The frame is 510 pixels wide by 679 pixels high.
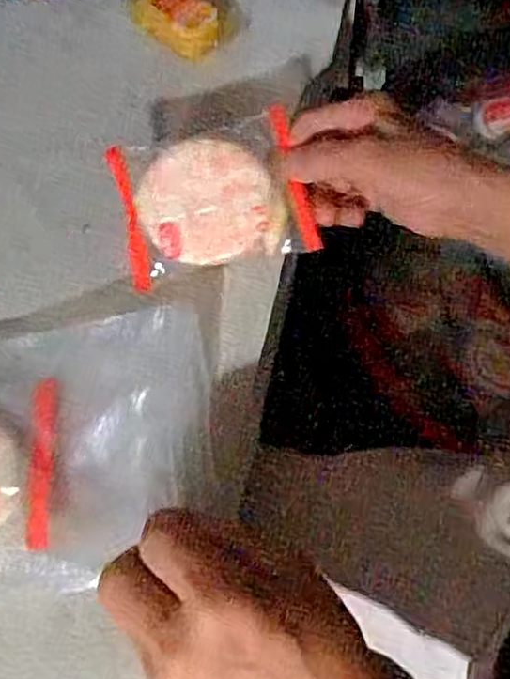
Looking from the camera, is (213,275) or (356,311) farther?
(356,311)

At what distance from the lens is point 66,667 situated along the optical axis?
32.7cm

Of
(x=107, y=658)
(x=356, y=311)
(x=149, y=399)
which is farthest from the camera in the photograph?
(x=356, y=311)

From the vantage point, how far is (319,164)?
37.7 cm

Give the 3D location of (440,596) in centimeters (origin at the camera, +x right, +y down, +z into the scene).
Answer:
(10.4, 14.2, 38.3)

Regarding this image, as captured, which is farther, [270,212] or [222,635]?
[270,212]

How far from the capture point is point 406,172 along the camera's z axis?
0.359 metres

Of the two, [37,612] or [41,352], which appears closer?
[37,612]

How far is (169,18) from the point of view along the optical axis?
495 mm

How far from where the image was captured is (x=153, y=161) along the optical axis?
39.9 centimetres

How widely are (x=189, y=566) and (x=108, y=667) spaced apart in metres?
0.086

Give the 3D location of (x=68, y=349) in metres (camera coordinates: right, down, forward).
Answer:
(-0.101, 0.005, 0.380)

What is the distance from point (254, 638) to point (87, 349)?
179 millimetres

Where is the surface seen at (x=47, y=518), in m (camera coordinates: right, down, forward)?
(-0.100, 0.086, 0.347)

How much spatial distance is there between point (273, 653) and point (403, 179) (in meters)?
0.238

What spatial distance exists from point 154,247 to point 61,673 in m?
0.217

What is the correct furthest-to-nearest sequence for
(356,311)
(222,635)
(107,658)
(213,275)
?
1. (356,311)
2. (213,275)
3. (107,658)
4. (222,635)

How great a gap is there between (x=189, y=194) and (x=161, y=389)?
0.373 ft

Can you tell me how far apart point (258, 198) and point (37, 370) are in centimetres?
15.4

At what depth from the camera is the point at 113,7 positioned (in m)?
0.533

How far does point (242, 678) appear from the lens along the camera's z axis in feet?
0.878

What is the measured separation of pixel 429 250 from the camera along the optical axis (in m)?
0.428

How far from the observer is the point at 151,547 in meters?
0.289
